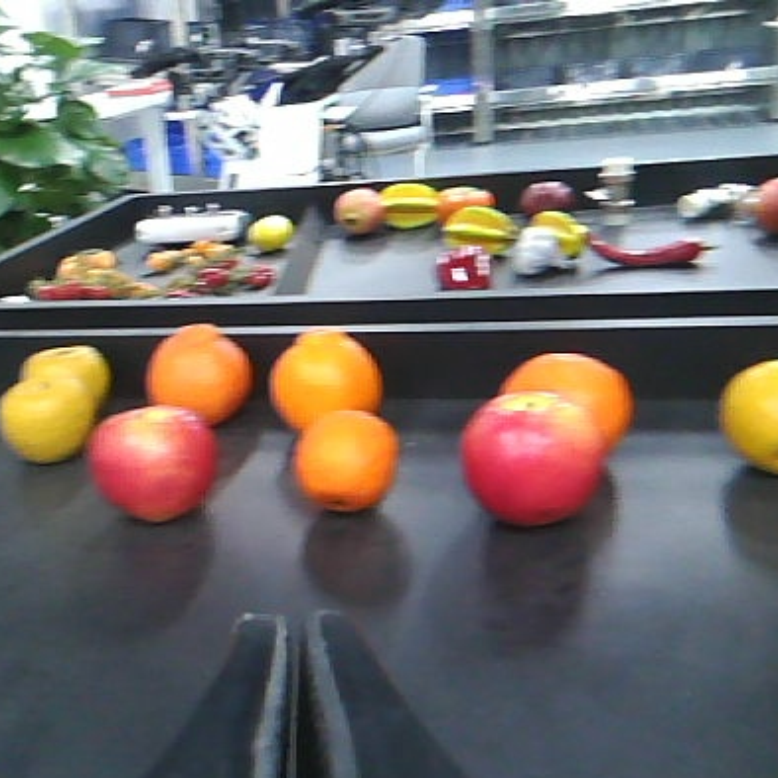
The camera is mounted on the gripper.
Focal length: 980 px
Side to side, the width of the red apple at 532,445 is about 95 mm.
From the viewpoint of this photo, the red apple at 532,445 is 654 mm away.
